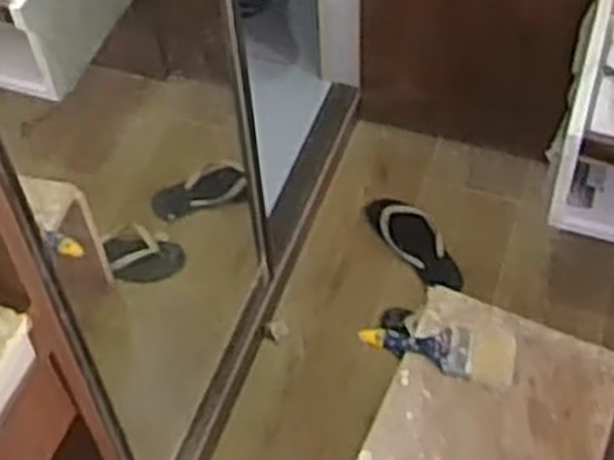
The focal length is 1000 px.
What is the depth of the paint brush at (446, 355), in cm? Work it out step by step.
Edge pixels: (359, 339), (515, 359)
True span across the view ≈ 23.5 cm
Span in pixels = √((515 − 359)² + (359 − 339)²) = 157 px
Depth = focal length × true span ÷ span in pixels = 1000 × 23.5 ÷ 157 = 149.7 cm
